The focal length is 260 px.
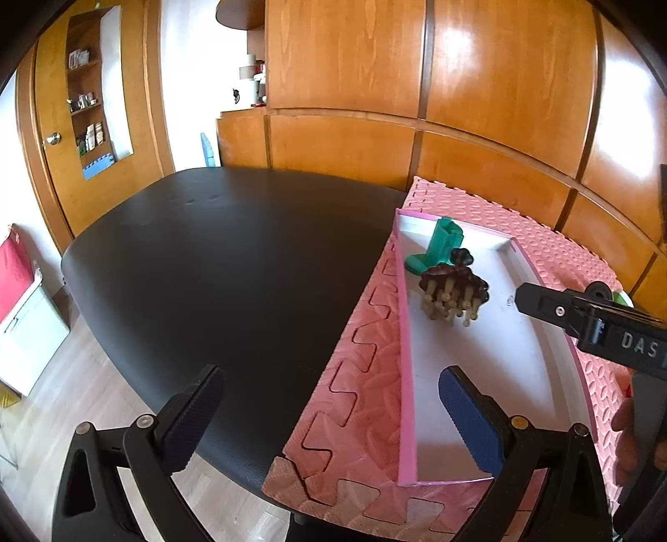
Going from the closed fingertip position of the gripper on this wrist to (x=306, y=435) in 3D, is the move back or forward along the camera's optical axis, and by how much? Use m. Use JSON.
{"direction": "forward", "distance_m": 0.020}

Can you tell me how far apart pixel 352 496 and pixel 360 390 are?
7.7cm

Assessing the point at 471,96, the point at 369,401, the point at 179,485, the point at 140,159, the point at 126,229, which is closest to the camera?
the point at 369,401

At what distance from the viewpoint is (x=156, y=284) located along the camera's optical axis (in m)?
0.292

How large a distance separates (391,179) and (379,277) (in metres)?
0.375

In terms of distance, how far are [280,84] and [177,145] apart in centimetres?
137.1

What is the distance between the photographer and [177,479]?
1.704 feet

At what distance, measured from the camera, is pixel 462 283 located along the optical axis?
0.193 metres

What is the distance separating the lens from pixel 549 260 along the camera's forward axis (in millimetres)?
320

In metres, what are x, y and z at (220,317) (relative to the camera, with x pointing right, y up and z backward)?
(-0.114, -0.027, -0.245)

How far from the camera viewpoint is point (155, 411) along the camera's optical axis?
193mm

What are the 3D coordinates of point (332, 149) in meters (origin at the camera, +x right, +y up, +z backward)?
(0.001, 0.338, -0.544)

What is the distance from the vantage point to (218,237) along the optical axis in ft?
1.195

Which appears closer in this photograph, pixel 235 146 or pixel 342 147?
pixel 342 147

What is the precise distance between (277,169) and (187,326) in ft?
1.785

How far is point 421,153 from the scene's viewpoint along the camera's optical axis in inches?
18.41

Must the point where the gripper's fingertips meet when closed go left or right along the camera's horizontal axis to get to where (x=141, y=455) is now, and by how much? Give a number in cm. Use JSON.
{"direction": "left", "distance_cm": 5.2}

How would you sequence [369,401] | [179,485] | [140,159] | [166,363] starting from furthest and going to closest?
[140,159] → [179,485] → [166,363] → [369,401]

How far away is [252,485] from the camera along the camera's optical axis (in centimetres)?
13.2

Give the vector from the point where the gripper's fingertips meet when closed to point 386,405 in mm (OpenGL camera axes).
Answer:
(39, -46, -36)

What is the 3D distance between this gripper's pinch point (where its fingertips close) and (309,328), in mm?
100

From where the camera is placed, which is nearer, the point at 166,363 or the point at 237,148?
the point at 166,363

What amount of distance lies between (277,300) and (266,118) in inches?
21.88

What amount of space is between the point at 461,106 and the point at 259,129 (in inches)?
19.79

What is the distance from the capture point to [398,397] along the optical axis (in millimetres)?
171

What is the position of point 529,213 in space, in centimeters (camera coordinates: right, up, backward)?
(44.4, 17.6, -43.1)
